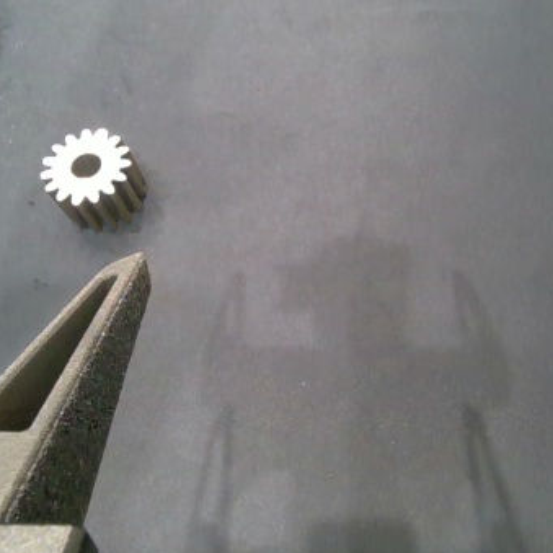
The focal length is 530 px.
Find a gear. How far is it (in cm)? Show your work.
Pixel: (93, 176)
Opposite edges: (66, 142), (130, 221)
Size in pixels = sqrt((130 - 66)**2 + (221 - 142)**2) = 102 px
Actual size ~ 4.5 cm
Distance from the camera = focal length * actual size / size in pixels = 530 * 4.5 / 102 = 23.4 cm
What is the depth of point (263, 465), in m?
0.213
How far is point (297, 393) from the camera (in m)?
0.224
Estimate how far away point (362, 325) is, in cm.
23.4
